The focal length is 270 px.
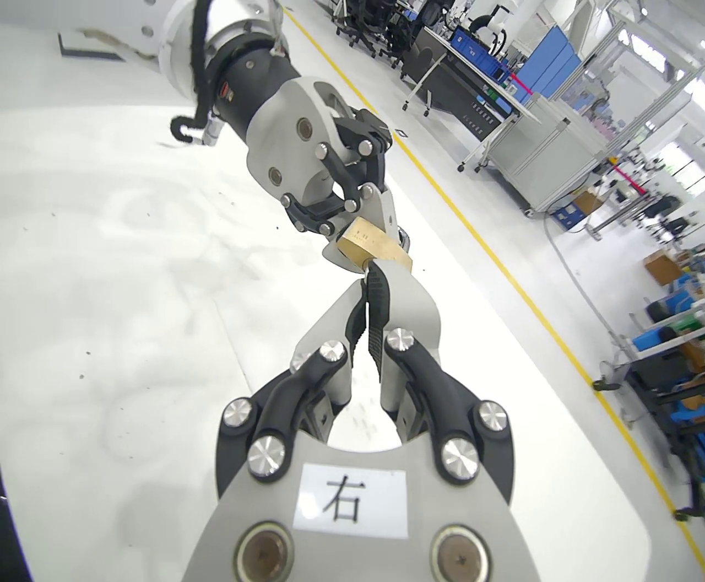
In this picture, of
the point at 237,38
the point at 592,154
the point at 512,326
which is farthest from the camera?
the point at 592,154

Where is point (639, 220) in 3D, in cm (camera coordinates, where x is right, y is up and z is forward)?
(577.1, 118.8, 509.5)

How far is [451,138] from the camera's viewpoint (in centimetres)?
322.5

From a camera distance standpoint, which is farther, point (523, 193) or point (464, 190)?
point (523, 193)

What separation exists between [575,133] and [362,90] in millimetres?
2251

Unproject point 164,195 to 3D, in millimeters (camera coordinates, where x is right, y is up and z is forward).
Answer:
(-257, 107, 326)

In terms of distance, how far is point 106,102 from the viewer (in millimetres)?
1245

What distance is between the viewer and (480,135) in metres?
2.714

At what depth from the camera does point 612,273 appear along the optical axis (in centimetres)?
304.7

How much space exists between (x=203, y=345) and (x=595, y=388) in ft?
7.692

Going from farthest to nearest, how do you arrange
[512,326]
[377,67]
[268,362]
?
[377,67] > [512,326] > [268,362]

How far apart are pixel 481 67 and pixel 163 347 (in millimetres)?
3372

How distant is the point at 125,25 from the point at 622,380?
2413 millimetres

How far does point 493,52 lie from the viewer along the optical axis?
3.060m

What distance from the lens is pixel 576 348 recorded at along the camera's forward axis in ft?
6.200

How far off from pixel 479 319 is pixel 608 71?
10.958 ft

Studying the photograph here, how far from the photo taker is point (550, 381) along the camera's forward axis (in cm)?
157.2

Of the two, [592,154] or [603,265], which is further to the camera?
[603,265]

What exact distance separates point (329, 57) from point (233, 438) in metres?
4.195

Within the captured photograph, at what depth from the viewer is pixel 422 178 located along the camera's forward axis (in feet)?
7.667

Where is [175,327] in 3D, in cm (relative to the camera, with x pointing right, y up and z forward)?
(-18.8, -5.1, 25.5)

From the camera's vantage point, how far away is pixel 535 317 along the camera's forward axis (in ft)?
6.225

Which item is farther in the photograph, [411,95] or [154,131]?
[411,95]
